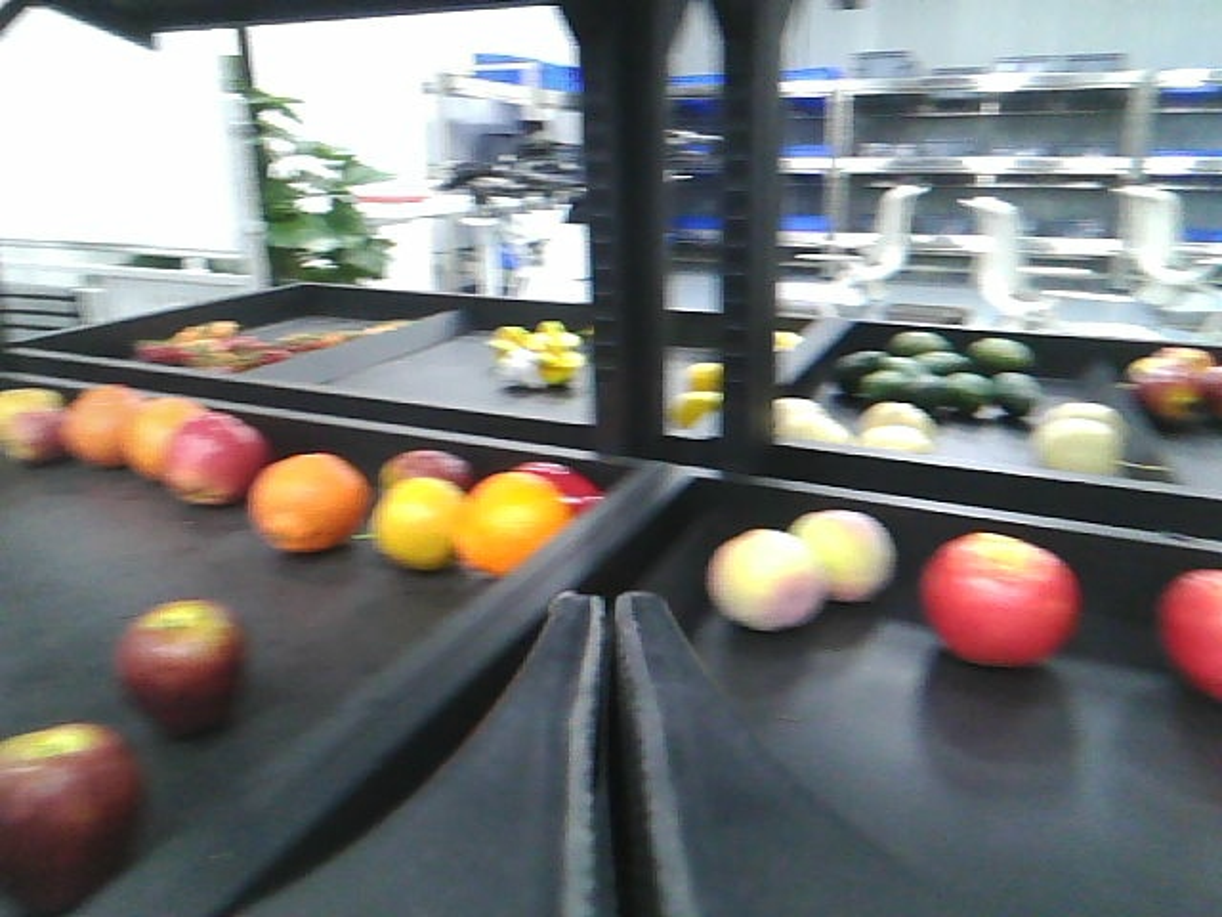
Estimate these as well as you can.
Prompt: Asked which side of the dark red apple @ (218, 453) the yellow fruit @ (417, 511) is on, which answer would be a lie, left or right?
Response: Left

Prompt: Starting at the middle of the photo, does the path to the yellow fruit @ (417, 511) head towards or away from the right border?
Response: Away from

